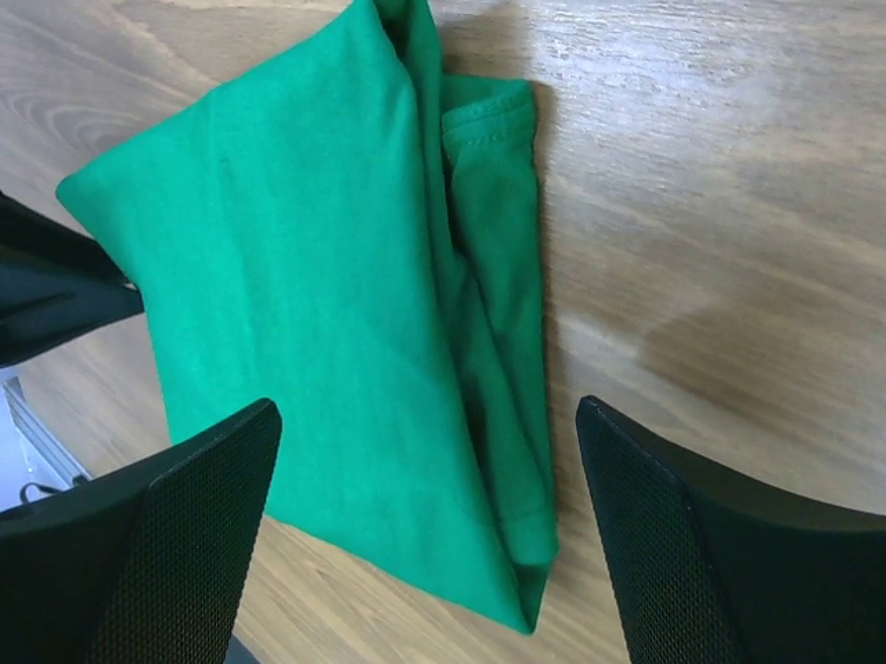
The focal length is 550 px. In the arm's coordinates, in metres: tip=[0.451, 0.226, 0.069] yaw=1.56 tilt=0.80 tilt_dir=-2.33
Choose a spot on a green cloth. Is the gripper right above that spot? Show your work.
Green cloth: at (321, 228)
Going straight down, the gripper lands at: (466, 381)
Gap right in the image ≈ -0.057 m
Gap up in the image ≈ 0.040 m
Image right, in the arm's axes = (cos(yaw), sin(yaw)) = (cos(1.56), sin(1.56)) = (0.011, 1.000)
Image up, in the arm's axes = (-sin(yaw), cos(yaw)) = (-1.000, 0.011)
Move = gap right × image right + gap up × image up = -0.057 × (0.011, 1.000) + 0.040 × (-1.000, 0.011) = (-0.041, -0.057) m
Target = tip + move = (0.451, 0.226) + (-0.041, -0.057) = (0.410, 0.169) m
Length of the move = √((-0.041)² + (-0.057)²) = 0.070 m
Lined up (within 0.02 m)? 0.070 ≥ 0.02, so no
